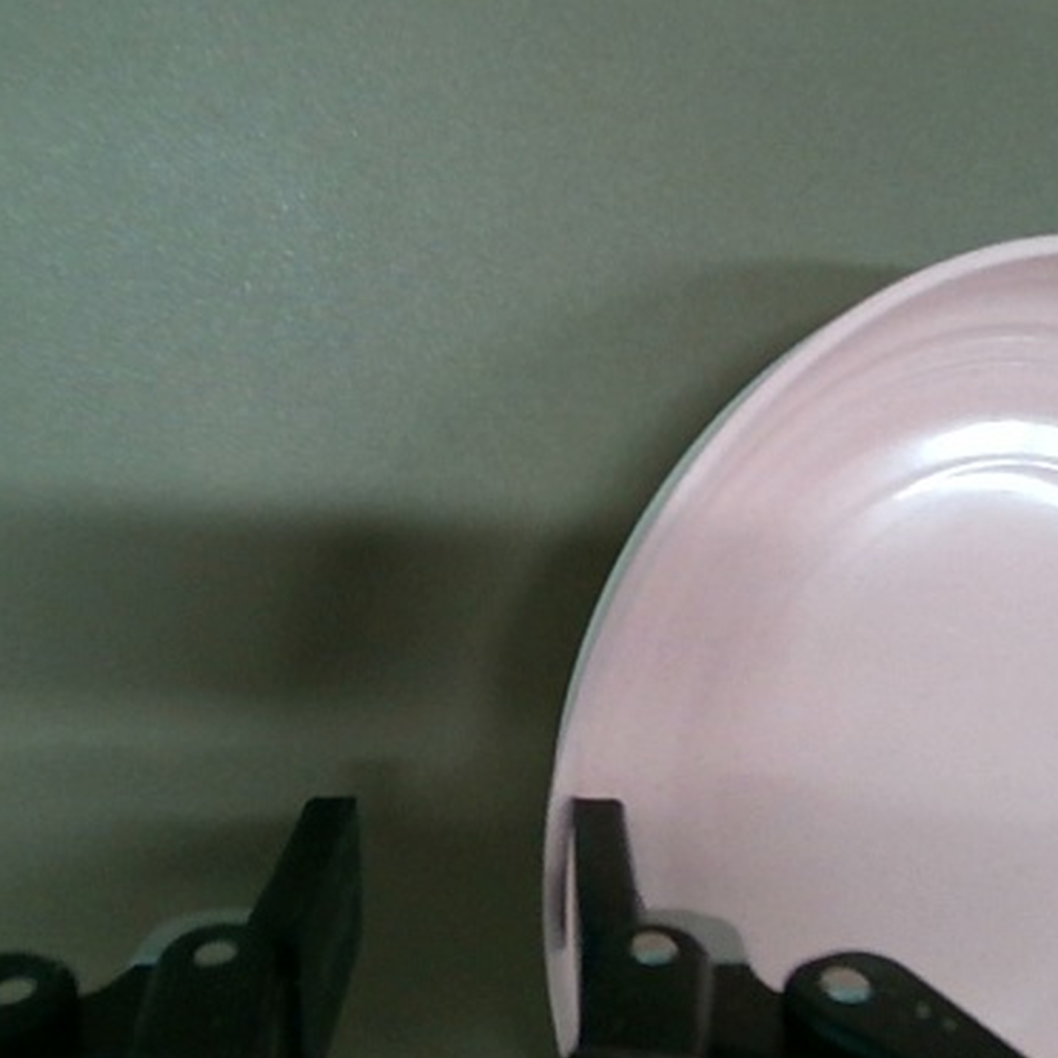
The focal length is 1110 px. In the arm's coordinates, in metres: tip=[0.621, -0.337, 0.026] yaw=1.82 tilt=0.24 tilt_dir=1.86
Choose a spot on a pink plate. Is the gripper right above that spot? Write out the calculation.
Pink plate: pixel (1008, 668)
Spot straight below the gripper: (431, 787)
Error right in the picture ≈ 0.108 m
Error up in the picture ≈ 0.015 m
Picture right, in the arm's axes = (cos(yaw), sin(yaw)) = (cos(1.82), sin(1.82)) = (-0.247, 0.969)
Picture up, in the arm's axes = (-sin(yaw), cos(yaw)) = (-0.969, -0.247)
Move = error right * picture right + error up * picture up = 0.108 * (-0.247, 0.969) + 0.015 * (-0.969, -0.247) = (-0.041, 0.101) m
Target = tip + move = (0.621, -0.337) + (-0.041, 0.101) = (0.580, -0.236) m
Length of the move = sqrt((-0.041)^2 + 0.101^2) = 0.109 m
Lined up (within 0.02 m)? 0.109 >= 0.02, so no
